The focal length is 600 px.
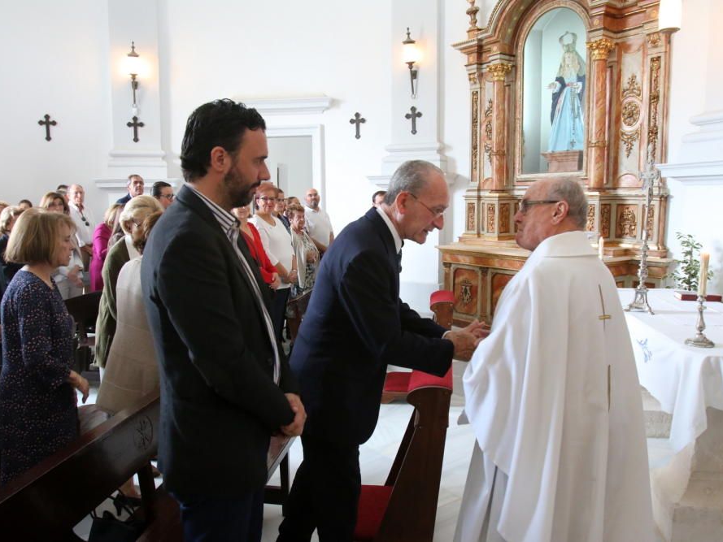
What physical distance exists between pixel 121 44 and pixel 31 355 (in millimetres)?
7461

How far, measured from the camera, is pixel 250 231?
14.8 ft

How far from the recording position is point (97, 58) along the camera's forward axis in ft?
28.2

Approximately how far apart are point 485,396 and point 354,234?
2.42ft

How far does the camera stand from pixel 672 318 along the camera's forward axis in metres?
3.18

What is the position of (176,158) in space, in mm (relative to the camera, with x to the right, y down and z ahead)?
(-2782, -1692, 9017)

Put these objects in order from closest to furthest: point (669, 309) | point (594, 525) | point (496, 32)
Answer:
point (594, 525) → point (669, 309) → point (496, 32)

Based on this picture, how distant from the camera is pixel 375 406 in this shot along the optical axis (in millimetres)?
2228

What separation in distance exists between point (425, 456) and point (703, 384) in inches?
48.7

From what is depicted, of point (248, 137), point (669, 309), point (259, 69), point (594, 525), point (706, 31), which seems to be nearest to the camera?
point (248, 137)

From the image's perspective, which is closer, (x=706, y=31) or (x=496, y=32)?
(x=706, y=31)

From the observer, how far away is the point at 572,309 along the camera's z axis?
2.02m

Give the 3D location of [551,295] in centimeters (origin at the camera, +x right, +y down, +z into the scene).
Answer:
(64, 8, 202)

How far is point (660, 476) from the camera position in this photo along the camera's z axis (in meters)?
2.93

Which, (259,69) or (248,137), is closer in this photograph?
(248,137)

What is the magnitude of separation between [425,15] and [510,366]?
21.7ft

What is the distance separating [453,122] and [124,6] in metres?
4.97

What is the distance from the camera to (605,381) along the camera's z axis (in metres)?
2.04

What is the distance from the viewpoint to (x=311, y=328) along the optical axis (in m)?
2.22

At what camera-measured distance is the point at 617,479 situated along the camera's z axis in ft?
6.89

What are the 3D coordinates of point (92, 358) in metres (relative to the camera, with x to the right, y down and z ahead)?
(-2.22, 0.72, 4.94)

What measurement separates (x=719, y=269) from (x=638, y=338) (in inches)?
92.0

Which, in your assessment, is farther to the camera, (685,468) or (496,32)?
(496,32)
